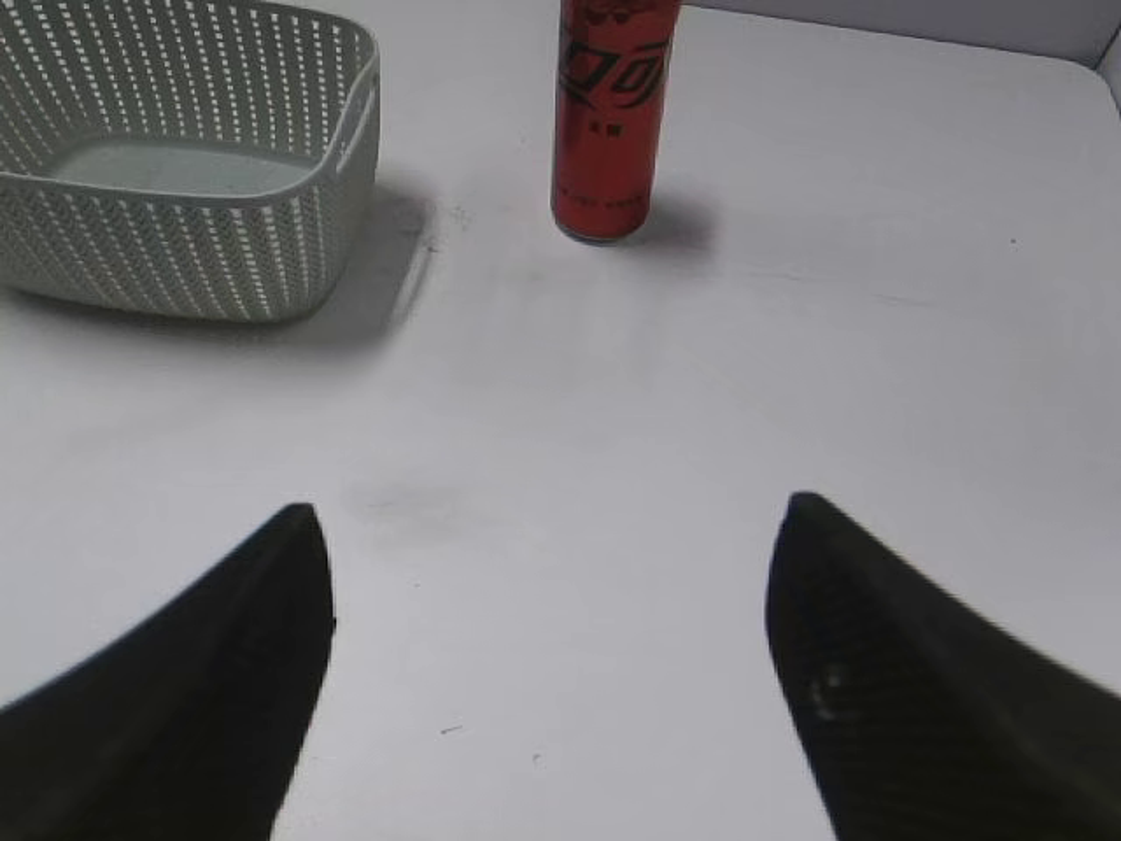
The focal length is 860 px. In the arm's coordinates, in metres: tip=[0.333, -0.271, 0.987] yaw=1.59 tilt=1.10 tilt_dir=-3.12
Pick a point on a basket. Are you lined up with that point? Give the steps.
Basket: at (254, 88)
Spot straight below the gripper: below the picture
Gap right in the picture ~ -0.156 m
Gap up in the picture ~ 0.371 m
Picture right, in the arm's axes = (cos(yaw), sin(yaw)) = (cos(1.59), sin(1.59)) = (-0.019, 1.000)
Picture up, in the arm's axes = (-sin(yaw), cos(yaw)) = (-1.000, -0.019)
Move = gap right * picture right + gap up * picture up = -0.156 * (-0.019, 1.000) + 0.371 * (-1.000, -0.019) = (-0.368, -0.163) m
Target = tip + move = (0.333, -0.271) + (-0.368, -0.163) = (-0.035, -0.434) m
Distance to move = sqrt((-0.368)**2 + (-0.163)**2) = 0.402 m
Lined up (within 0.02 m)? 0.402 >= 0.02, so no
